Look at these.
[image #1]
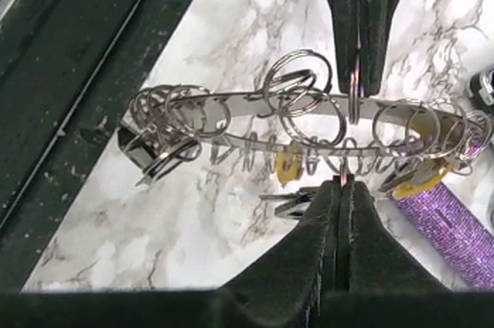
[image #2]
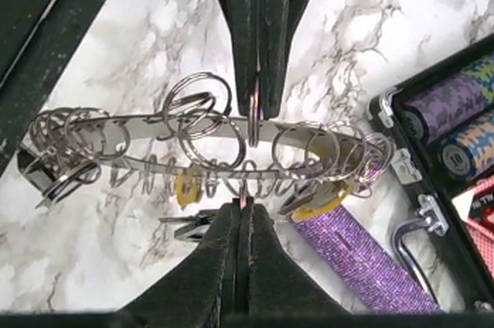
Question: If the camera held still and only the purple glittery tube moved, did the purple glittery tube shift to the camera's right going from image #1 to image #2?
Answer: No

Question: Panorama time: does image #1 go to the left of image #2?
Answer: Yes

